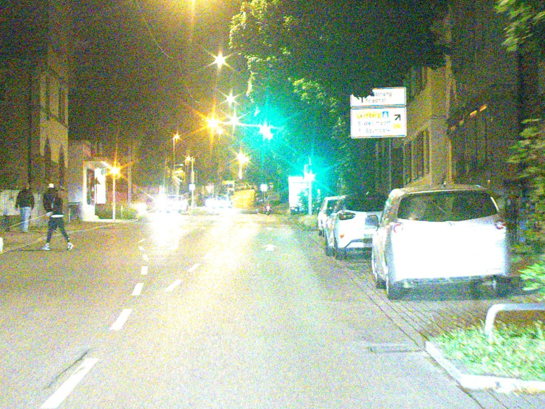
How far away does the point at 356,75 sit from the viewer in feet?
126

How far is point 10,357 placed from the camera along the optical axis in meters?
13.5

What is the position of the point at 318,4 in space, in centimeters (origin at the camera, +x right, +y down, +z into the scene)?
(119, -514, 3833)

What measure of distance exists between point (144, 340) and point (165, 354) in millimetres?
1410

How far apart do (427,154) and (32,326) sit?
40.0 metres

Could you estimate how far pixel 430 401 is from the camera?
420 inches

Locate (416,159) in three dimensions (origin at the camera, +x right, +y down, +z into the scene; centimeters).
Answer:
(619, -192, 6342)

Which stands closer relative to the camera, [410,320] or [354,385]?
[354,385]

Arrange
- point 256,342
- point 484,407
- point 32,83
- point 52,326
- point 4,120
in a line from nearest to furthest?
point 484,407 < point 256,342 < point 52,326 < point 4,120 < point 32,83

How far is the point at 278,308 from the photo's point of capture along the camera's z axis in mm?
19560

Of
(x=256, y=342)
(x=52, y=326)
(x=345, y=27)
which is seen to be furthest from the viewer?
(x=345, y=27)

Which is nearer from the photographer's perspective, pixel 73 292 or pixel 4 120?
pixel 73 292

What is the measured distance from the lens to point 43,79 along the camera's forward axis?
62.5 metres

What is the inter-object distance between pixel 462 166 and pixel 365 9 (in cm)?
819

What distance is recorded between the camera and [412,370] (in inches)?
495

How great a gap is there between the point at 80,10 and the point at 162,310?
53662 millimetres

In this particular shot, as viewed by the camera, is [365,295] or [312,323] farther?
[365,295]

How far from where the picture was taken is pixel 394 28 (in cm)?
3812

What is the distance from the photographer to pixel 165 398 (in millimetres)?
10874

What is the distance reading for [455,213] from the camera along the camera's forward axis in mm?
20461

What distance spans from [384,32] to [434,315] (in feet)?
67.8

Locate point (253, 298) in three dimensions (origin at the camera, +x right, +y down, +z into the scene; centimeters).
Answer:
(-27, 136, 2136)

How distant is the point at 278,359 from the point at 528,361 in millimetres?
2519
